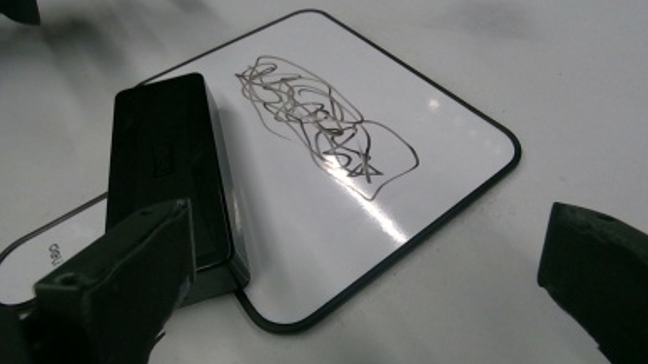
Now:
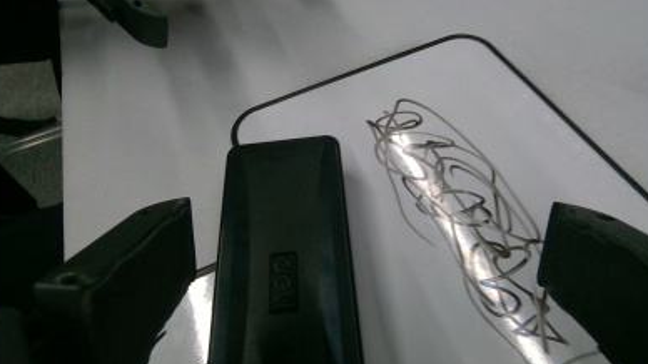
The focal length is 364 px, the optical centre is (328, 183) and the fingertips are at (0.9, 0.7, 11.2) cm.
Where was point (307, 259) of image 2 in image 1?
[180, 145]
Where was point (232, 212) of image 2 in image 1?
[122, 126]
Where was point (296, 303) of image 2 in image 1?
[173, 169]
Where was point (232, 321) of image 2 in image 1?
[125, 187]
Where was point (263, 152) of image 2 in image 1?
[144, 90]
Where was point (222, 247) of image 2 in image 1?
[115, 147]
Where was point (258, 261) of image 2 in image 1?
[143, 150]
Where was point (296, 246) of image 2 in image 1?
[171, 138]
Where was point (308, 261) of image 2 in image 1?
[180, 145]
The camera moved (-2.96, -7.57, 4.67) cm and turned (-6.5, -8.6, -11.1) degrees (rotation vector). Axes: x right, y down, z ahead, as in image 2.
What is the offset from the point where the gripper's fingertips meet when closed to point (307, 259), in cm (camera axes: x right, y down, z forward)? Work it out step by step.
Same point in image 1: (180, 145)
Lens distortion: small
With the camera's turn undone = (180, 145) rotated by (6.5, 8.6, 11.1) degrees = (251, 83)
Shift in y = 83 - 259 = -176 px
Pixels from centre = 83 - 183 = -100 px
Depth = (focal length * move down - pixels from centre * move ahead) / shift = (364 * (-7.57) - (-100) * 4.67) / (-176) = (-2755.48 - (-467)) / (-176) = -2288.48 / (-176) = 13.0 cm
Right of the camera = (x - centre x) * depth / focal length = (307 - 328) * 13.0 / 364 = -0.8 cm
Down from the camera = (y - centre y) * depth / focal length = (259 - 183) * 13.0 / 364 = 2.7 cm
From the fingertips = (right, down, depth) - fingertips = (-0.8, 2.7, 13.0) - (0.9, 0.7, 11.2) = (-1.7, 2.0, 1.8) cm
Between the fingers? no
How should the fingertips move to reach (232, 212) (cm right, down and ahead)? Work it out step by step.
Same point in image 1: (122, 126)
Lens distortion: small
With the camera's turn undone = (122, 126) rotated by (6.5, 8.6, 11.1) degrees = (202, 56)
Shift in y = 56 - 212 = -156 px
Pixels from centre = 56 - 183 = -127 px
Depth = (focal length * move down - pixels from centre * move ahead) / shift = (364 * (-7.57) - (-127) * 4.67) / (-156) = (-2755.48 - (-593.09)) / (-156) = -2162.39 / (-156) = 13.9 cm
Right of the camera = (x - centre x) * depth / focal length = (232 - 328) * 13.9 / 364 = -3.7 cm
Down from the camera = (y - centre y) * depth / focal length = (212 - 183) * 13.9 / 364 = 1.1 cm
From the fingertips = (right, down, depth) - fingertips = (-3.7, 1.1, 13.9) - (0.9, 0.7, 11.2) = (-4.6, 0.4, 2.7) cm
Between the fingers? no
